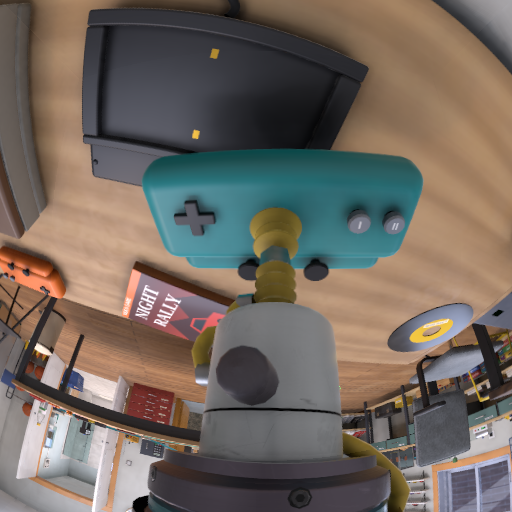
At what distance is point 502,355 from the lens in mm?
1594

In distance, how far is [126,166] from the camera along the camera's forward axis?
0.591 ft

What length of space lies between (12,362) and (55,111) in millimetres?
4745

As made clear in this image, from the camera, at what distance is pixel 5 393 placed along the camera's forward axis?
2299mm

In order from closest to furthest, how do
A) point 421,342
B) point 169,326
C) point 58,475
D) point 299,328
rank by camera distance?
1. point 299,328
2. point 169,326
3. point 421,342
4. point 58,475

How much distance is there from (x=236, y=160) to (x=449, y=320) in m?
0.453

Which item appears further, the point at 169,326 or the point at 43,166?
the point at 169,326

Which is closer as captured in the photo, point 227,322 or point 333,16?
point 227,322

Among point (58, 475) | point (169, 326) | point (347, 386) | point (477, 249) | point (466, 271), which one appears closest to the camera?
point (477, 249)

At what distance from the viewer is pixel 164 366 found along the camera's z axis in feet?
7.965

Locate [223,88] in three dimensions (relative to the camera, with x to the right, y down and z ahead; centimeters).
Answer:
(-2.0, -10.4, 13.9)

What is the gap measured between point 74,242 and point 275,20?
313 mm

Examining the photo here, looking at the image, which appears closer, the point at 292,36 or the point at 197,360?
the point at 197,360

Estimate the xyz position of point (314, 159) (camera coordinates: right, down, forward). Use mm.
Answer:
(25, -41, 105)

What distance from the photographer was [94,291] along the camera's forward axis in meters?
0.348

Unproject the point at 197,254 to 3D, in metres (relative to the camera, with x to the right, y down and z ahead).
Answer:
(-0.032, -0.001, 0.141)

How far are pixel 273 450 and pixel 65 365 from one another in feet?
16.095

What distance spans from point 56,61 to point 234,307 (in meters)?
0.232

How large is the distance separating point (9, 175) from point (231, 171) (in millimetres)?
217

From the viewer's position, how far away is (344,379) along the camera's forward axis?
8.038ft

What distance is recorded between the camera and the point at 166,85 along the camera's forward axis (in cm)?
13.6

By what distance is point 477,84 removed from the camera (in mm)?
119

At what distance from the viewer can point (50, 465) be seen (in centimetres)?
324.0
